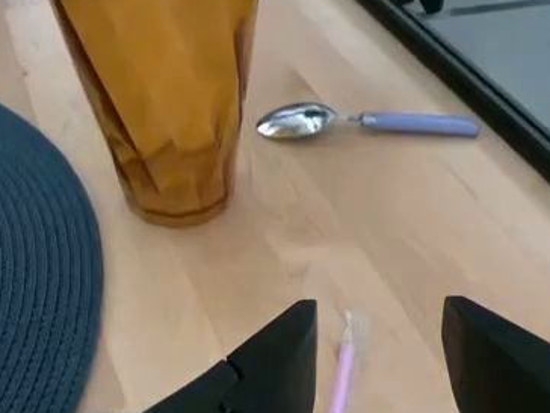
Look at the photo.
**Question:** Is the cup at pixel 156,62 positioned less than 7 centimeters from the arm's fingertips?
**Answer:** no

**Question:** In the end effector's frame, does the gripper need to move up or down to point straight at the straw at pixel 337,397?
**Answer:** down

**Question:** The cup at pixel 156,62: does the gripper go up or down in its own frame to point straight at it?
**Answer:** up

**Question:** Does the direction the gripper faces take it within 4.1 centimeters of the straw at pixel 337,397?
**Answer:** no

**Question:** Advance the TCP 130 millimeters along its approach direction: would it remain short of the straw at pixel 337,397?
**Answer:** no

